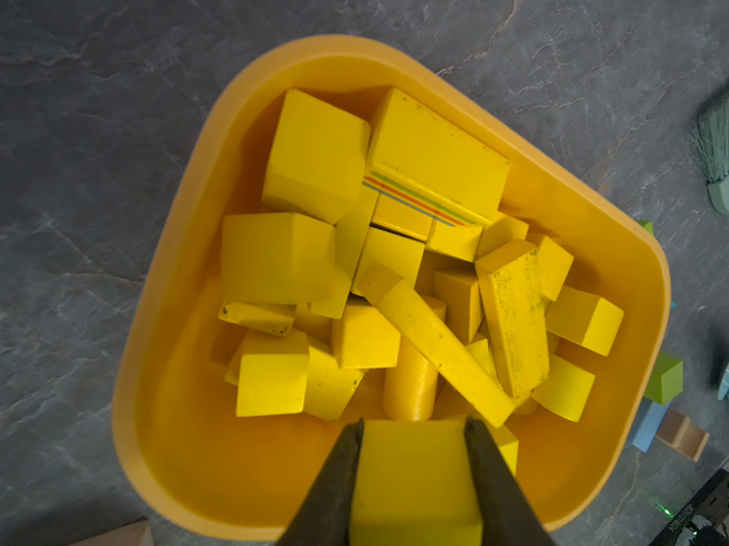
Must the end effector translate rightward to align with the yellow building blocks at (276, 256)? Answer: No
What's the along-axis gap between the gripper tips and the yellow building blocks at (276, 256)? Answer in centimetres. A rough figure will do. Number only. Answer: 3
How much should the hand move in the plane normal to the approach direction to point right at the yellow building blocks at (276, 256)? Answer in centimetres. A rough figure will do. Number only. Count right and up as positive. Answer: (-4, 4)
